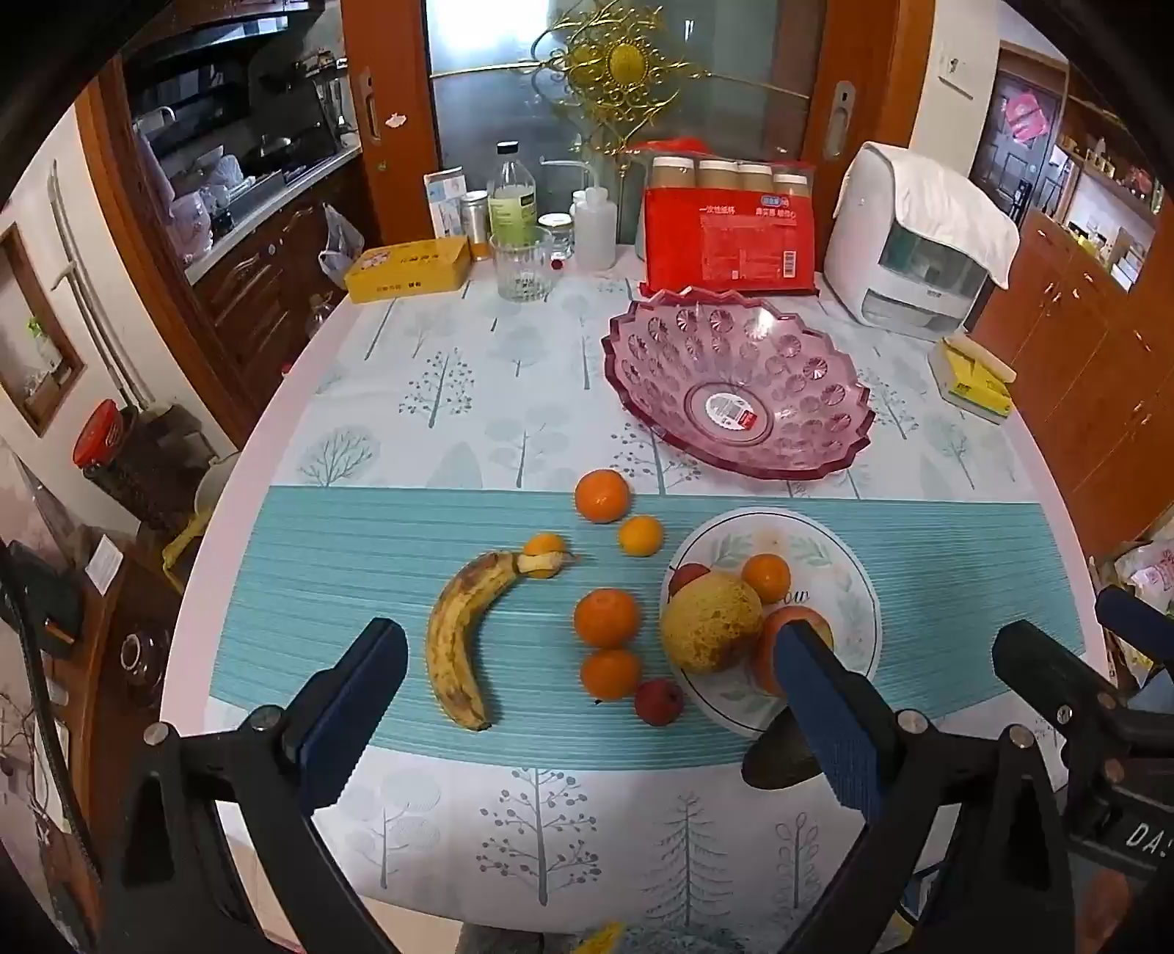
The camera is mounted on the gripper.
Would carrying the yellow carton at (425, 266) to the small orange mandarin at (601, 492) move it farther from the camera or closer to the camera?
closer

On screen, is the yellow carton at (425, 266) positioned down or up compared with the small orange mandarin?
up

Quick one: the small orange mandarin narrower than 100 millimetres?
yes

